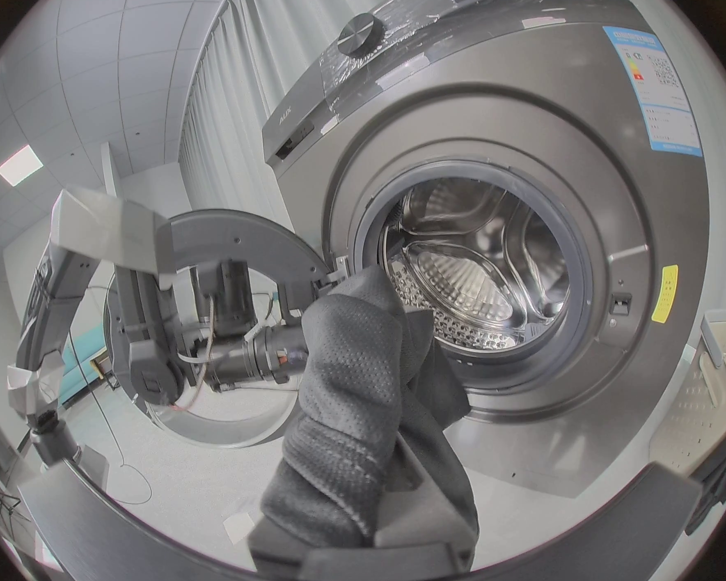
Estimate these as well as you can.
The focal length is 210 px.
nearer the camera, pixel (499, 152) or pixel (514, 414) = pixel (499, 152)
pixel (191, 435) vs pixel (480, 156) closest = pixel (480, 156)
Distance (pixel (477, 408), pixel (480, 156)) = 35.2 centimeters
d(pixel (514, 414), pixel (511, 212)) = 38.3 centimeters
estimated depth of pixel (511, 212) = 38.3 centimeters
pixel (238, 178) depth from viewpoint = 147.7 centimeters
spatial distance pixel (499, 152) to pixel (238, 178) = 192.1 centimeters
